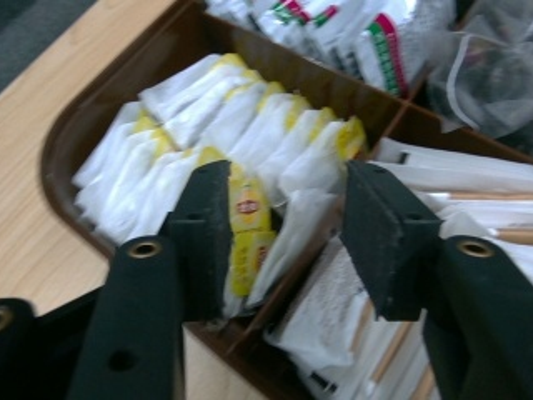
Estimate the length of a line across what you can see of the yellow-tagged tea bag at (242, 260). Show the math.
Real size: about 2.7 cm
Edge pixels: (230, 286), (256, 232)
Apparent size = sqrt((256 - 230)^2 + (286 - 232)^2) = 60 px
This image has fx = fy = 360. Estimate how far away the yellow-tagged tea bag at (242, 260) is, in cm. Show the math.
Depth = focal length * real size / apparent size = 360 * 2.7 / 60 = 16.2 cm
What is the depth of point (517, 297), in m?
0.06
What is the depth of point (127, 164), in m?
0.18
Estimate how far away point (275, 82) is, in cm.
20.1
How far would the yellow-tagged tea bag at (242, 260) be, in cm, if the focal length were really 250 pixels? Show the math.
Depth = focal length * real size / apparent size = 250 * 2.7 / 60 = 11.2 cm
